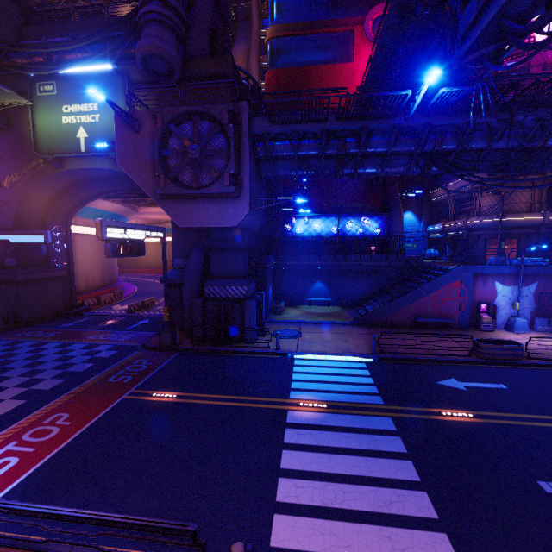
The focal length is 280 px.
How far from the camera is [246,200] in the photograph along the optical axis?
47.3ft

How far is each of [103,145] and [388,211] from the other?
28907 millimetres

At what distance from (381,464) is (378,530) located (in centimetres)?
201

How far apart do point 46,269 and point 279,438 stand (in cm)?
2613

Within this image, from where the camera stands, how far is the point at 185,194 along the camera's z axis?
552 inches

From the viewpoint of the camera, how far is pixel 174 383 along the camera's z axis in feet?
41.8

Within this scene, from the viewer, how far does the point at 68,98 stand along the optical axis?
19.6 meters

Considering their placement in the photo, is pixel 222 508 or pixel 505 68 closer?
pixel 222 508

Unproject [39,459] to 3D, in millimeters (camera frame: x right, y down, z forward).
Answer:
(-7023, 5437, 8188)

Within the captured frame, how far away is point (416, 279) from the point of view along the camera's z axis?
81.0 ft

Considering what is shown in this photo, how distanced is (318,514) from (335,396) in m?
5.38

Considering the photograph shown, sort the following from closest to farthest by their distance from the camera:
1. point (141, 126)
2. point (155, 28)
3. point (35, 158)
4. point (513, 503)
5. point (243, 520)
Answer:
point (243, 520) < point (513, 503) < point (141, 126) < point (155, 28) < point (35, 158)

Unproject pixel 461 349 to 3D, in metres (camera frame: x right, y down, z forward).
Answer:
(10.97, 4.35, 16.30)

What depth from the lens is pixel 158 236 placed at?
1596 centimetres

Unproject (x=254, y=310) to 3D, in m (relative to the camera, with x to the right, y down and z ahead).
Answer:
(-1.36, 2.11, 17.12)

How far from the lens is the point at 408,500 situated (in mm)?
6820

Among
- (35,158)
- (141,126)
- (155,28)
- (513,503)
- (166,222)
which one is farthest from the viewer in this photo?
(166,222)

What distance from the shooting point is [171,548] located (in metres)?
5.76

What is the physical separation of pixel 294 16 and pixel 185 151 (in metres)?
31.5

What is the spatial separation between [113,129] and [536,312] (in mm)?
33126

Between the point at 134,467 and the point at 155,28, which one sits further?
the point at 155,28

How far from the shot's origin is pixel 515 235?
1012 inches

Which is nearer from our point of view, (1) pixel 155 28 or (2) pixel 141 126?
(2) pixel 141 126
